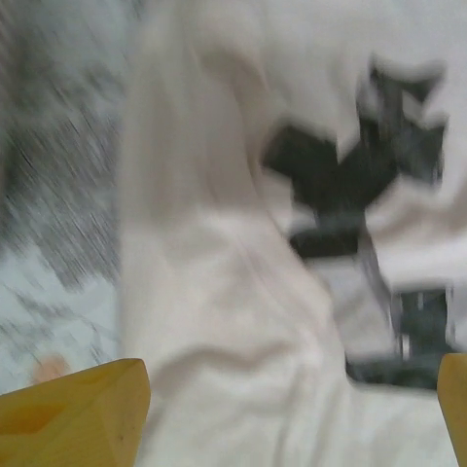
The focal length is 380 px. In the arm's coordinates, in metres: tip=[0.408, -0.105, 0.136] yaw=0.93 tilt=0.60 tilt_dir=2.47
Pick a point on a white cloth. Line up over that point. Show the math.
White cloth: at (227, 316)
Where the gripper would land: (286, 326)
Offset right in the picture ≈ -0.033 m
Offset up in the picture ≈ 0.006 m
Picture right, in the arm's axes = (cos(yaw), sin(yaw)) = (cos(0.93), sin(0.93)) = (0.598, 0.802)
Picture up, in the arm's axes = (-sin(yaw), cos(yaw)) = (-0.802, 0.598)
Move = offset right * picture right + offset up * picture up = -0.033 * (0.598, 0.802) + 0.006 * (-0.802, 0.598) = (-0.025, -0.023) m
Goal = tip + move = (0.408, -0.105) + (-0.025, -0.023) = (0.383, -0.128) m
Length of the move = sqrt((-0.025)^2 + (-0.023)^2) = 0.034 m
Lined up before the move (within 0.02 m)? 0.034 >= 0.02, so no
